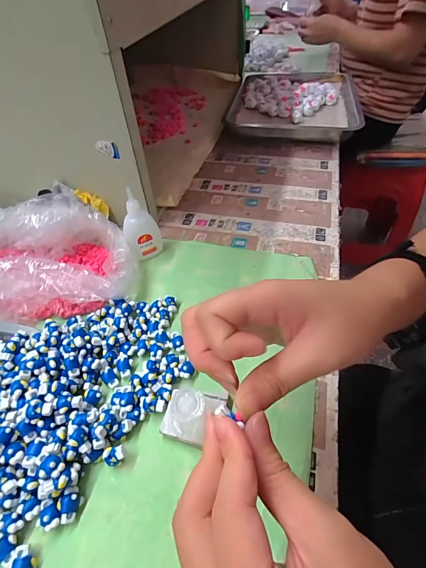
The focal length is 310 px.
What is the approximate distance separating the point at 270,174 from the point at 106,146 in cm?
26.5

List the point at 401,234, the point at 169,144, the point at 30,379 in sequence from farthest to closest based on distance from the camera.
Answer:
1. the point at 401,234
2. the point at 169,144
3. the point at 30,379

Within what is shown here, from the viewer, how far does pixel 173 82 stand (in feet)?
2.375

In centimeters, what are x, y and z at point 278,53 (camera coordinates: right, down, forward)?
(16.4, -57.5, 76.9)

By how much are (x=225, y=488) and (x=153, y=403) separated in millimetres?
152

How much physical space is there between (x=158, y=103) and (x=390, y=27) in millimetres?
497

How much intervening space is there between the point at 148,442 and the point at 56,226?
0.266 metres

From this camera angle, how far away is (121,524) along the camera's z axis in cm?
22.6

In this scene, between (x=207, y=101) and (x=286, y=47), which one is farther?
(x=286, y=47)

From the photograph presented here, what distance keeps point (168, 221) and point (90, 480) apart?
0.332 meters

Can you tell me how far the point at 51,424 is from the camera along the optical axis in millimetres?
253

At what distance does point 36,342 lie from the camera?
0.296 m

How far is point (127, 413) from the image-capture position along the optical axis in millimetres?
266

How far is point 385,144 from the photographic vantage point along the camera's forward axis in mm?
832

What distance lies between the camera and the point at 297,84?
639 mm

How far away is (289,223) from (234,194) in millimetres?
108

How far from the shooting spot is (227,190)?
1.626 feet

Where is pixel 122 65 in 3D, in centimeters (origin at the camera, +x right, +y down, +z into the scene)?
(-9.0, -21.8, 30.8)

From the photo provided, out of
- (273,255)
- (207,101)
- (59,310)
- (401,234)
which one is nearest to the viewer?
(59,310)

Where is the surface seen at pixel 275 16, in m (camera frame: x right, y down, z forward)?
(0.185, -0.792, 0.912)

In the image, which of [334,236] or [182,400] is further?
[334,236]

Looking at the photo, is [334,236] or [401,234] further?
[401,234]

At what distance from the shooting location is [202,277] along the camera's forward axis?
37.5 centimetres
